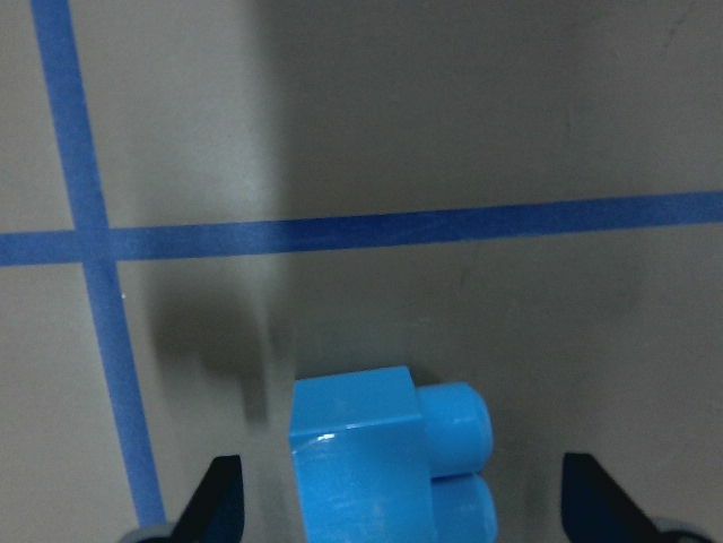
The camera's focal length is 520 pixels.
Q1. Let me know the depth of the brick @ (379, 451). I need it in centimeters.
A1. 13.3 centimeters.

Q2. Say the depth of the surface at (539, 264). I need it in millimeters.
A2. 157 millimeters.

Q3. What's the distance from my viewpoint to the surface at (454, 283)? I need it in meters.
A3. 0.159 meters.

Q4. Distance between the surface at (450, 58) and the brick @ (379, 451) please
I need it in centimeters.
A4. 10.5 centimeters.

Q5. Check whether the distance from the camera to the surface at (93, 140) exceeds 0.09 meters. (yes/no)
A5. Yes.

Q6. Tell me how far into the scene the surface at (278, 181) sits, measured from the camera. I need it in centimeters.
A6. 14.8 centimeters.

